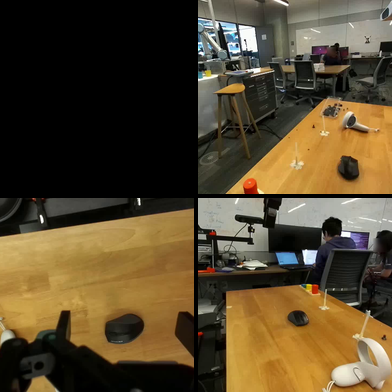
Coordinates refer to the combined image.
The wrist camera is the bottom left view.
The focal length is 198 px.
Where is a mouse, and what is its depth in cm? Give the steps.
Position in the image: (124, 328)
Opposite edges: (106, 336), (143, 321)
Size in the image = √((143 − 106)² + (336 − 321)²) = 40 px
True size ≈ 10.3 cm
Distance from the camera = focal length × true size / size in the image = 198 × 10.3 / 40 = 51.0 cm
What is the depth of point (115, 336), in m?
0.50
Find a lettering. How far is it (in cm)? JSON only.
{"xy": [116, 341], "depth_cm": 49.8}
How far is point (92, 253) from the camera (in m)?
0.49
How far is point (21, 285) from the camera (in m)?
0.49
